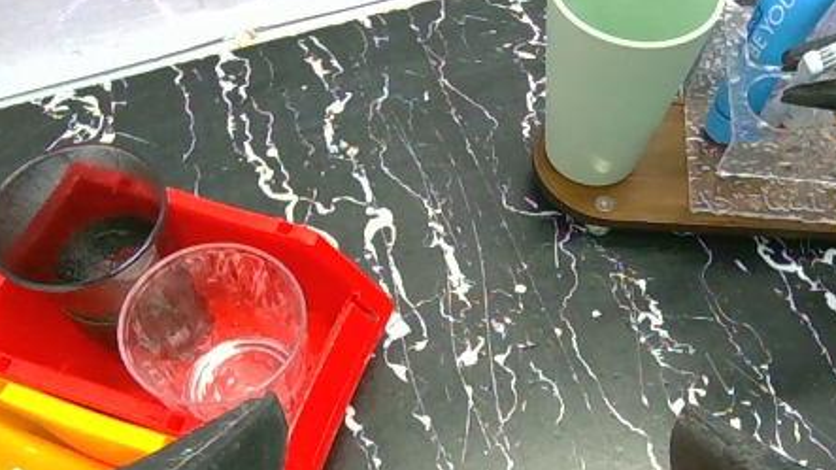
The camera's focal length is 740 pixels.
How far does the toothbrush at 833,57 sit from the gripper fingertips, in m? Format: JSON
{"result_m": 0.259}
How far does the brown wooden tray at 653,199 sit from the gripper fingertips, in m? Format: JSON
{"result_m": 0.340}
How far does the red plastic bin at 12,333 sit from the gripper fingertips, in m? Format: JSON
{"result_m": 0.303}
